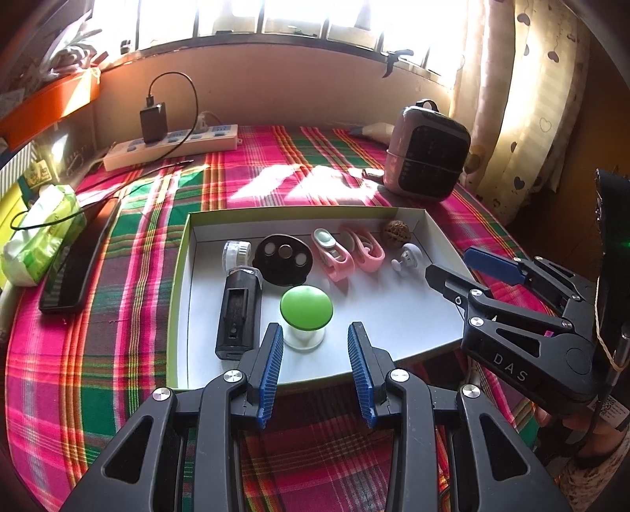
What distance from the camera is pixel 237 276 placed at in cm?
16.8

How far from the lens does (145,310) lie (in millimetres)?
157

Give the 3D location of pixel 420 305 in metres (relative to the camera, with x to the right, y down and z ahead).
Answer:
(0.096, 0.034, 0.206)

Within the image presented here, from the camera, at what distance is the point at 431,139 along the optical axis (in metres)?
0.254

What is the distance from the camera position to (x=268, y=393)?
0.078m

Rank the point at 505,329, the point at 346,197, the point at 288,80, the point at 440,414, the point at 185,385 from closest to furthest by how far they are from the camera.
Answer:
the point at 440,414
the point at 505,329
the point at 185,385
the point at 346,197
the point at 288,80

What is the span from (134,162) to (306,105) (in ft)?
1.258

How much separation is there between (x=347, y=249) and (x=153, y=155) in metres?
0.353

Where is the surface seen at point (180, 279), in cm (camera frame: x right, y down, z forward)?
(-9.5, 0.8, 15.2)

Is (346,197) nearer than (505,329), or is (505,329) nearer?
(505,329)

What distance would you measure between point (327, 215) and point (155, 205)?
206 millimetres

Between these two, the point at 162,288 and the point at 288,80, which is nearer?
the point at 162,288

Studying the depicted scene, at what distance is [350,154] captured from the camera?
0.406 meters

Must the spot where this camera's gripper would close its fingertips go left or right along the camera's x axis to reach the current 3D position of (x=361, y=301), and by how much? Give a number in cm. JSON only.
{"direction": "right", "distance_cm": 3.9}

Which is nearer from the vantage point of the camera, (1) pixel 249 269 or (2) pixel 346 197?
(1) pixel 249 269

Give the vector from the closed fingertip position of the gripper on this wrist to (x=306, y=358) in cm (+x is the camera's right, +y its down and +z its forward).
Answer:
(-0.6, 2.8, 2.9)

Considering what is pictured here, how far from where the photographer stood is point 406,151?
27.0cm

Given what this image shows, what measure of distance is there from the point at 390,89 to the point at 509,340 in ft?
2.025

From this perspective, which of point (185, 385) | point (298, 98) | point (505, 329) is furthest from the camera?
point (298, 98)

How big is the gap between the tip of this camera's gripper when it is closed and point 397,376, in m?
0.062

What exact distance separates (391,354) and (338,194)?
0.686ft

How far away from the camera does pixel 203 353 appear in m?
0.147

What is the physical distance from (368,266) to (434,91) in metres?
0.614

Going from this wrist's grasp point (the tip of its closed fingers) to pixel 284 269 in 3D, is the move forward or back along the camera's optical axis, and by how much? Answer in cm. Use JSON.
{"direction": "forward", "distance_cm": 6.0}

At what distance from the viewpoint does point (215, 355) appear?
5.84 inches

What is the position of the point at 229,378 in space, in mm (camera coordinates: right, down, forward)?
(-30, 39, 76)

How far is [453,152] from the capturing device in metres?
0.265
